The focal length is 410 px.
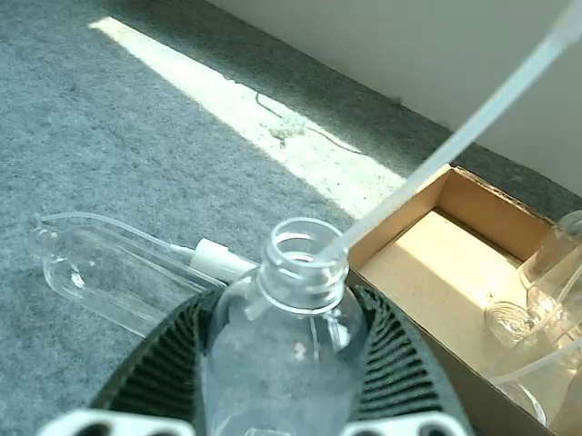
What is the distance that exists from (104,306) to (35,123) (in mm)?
195

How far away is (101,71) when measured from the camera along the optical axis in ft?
1.347

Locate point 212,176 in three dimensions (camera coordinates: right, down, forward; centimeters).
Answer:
(-7.1, -3.3, 32.5)

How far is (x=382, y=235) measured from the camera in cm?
28.1

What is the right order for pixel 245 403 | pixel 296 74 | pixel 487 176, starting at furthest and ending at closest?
pixel 296 74
pixel 487 176
pixel 245 403

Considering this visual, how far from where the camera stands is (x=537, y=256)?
30.9 cm

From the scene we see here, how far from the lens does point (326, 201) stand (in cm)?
33.0

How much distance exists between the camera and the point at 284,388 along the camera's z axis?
10.2 centimetres

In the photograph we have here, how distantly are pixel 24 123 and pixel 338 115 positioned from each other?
0.933 feet

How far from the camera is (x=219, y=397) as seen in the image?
102 millimetres

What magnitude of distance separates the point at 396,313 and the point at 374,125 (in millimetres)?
353

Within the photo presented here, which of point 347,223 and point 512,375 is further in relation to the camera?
point 347,223

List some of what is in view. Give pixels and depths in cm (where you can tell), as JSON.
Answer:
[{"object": "upright open bottle", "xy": [287, 353], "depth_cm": 10.2}, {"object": "capped bottles", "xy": [555, 264]}, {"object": "thin tube", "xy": [455, 136]}, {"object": "box", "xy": [437, 264], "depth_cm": 29.8}]

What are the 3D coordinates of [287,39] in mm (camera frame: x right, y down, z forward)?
(-18, -239, 548)

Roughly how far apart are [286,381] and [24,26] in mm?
527

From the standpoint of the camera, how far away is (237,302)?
0.106 metres

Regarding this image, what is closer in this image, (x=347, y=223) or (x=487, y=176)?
(x=347, y=223)

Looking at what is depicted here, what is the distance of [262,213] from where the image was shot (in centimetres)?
30.5
